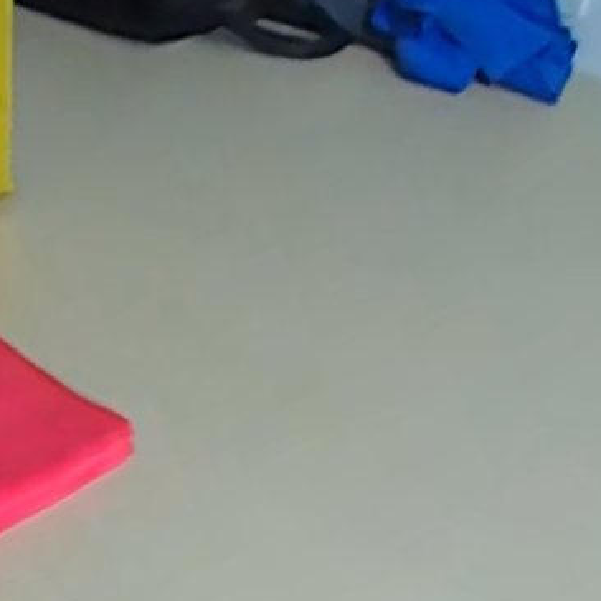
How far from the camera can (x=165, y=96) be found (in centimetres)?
134.0

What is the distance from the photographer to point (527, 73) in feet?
4.83

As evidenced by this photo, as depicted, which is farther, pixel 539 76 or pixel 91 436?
pixel 539 76

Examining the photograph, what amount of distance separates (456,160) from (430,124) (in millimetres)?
70

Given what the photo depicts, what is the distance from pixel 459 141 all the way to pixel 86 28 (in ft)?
1.52

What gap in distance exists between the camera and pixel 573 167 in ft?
4.38

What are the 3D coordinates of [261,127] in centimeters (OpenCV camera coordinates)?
(-4.7, -19.9, 133.9)

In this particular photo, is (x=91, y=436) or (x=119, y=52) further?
(x=119, y=52)

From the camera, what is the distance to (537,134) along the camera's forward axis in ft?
4.54

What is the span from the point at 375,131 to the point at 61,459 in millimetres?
865

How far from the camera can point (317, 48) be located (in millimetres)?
1471

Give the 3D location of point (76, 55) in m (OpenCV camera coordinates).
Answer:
(-0.260, -0.282, 1.317)

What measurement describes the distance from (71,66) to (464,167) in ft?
1.52

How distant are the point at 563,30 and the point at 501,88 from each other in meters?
0.13

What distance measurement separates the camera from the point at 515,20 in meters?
1.51

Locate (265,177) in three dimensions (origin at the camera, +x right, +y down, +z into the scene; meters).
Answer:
(-0.041, -0.136, 1.280)

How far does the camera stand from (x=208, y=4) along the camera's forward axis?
1.48 m

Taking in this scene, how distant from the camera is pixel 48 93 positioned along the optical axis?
46.87 inches

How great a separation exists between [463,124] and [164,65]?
36.8cm

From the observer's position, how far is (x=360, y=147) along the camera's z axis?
1363 millimetres

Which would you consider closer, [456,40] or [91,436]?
[91,436]
